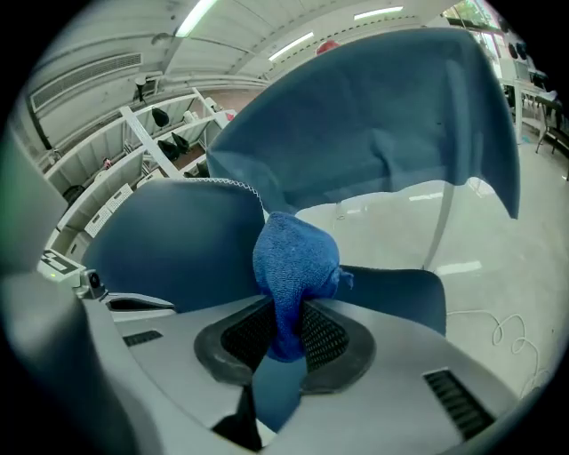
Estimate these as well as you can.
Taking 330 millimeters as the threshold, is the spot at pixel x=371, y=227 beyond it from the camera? Yes.
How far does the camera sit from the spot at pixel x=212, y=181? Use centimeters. 25.0 centimeters.
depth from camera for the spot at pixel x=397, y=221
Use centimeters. 70.3 centimeters.
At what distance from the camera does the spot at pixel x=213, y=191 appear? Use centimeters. 25.0 centimeters.
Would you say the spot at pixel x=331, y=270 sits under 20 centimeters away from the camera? Yes.
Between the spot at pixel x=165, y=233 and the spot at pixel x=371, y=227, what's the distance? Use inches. 38.7 inches.
